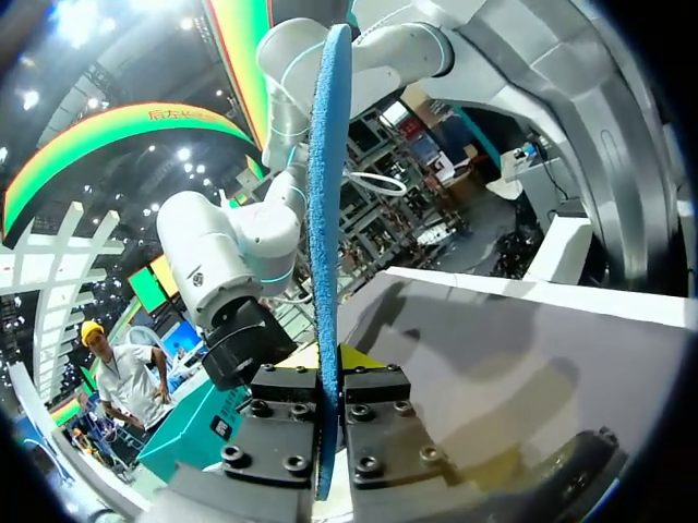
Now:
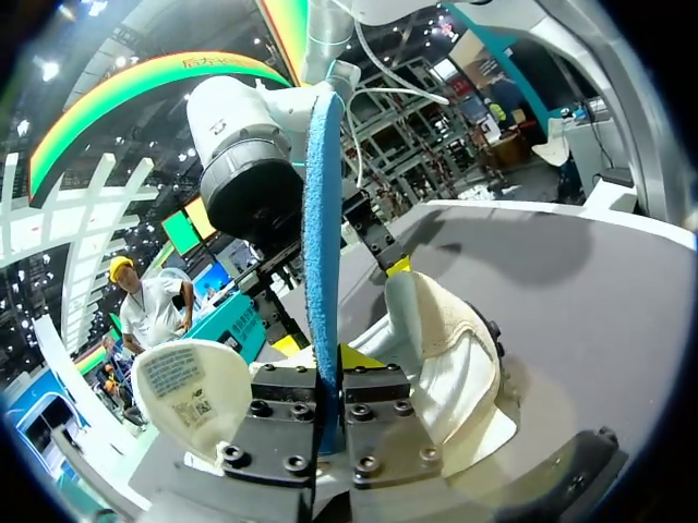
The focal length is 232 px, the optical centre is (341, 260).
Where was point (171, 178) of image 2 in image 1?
[136, 232]
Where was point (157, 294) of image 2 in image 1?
[130, 363]
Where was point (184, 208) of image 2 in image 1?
[150, 264]
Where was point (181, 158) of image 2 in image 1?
[146, 213]
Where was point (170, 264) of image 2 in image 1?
[138, 321]
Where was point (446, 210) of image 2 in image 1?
[407, 285]
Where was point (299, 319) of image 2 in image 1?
hidden
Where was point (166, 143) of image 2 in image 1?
[131, 195]
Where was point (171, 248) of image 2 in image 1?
[138, 305]
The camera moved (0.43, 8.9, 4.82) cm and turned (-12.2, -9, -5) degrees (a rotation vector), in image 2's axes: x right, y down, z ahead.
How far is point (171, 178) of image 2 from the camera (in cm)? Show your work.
Match in image 1: (136, 232)
Lens distortion: too large to triangulate
Depth by eye ≈ 490.5 cm
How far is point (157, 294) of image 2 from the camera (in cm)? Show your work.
Match in image 1: (130, 363)
Lens distortion: too large to triangulate
Depth by eye ≈ 122.3 cm
